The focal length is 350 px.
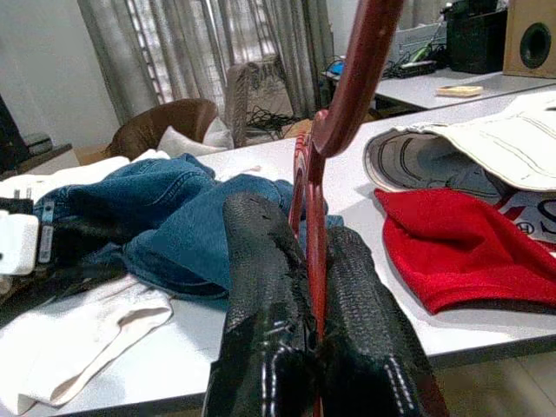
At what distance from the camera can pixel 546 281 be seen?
262 mm

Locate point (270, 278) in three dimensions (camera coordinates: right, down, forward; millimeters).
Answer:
(-1, 13, 64)

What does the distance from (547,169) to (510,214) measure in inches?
1.89

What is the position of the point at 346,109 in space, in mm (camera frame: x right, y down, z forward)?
(11, -16, 58)

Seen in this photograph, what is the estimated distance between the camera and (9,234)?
1.000 feet

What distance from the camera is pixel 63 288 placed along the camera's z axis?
1.187 ft

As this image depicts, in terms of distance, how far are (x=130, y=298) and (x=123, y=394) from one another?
0.112m

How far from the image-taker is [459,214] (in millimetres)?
327

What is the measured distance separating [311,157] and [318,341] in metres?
0.041

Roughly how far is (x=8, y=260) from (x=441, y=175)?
481 millimetres

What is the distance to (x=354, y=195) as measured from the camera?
0.505 m

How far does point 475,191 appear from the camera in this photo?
0.395 m

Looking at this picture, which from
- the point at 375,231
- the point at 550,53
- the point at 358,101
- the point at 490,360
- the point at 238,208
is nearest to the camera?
the point at 358,101

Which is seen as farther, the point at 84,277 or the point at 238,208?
the point at 84,277

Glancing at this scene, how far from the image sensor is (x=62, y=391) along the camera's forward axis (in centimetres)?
27.4

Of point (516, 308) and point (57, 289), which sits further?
point (57, 289)

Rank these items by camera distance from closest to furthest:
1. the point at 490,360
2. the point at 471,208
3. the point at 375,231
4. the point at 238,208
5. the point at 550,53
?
the point at 238,208
the point at 490,360
the point at 471,208
the point at 375,231
the point at 550,53

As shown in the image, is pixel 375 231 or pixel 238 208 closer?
pixel 238 208

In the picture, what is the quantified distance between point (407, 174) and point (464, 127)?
127 millimetres

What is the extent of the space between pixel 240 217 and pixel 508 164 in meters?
0.309

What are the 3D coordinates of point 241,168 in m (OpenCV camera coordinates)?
(-0.069, -0.066, 0.649)

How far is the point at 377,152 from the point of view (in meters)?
0.473

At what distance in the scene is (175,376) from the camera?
0.270 meters
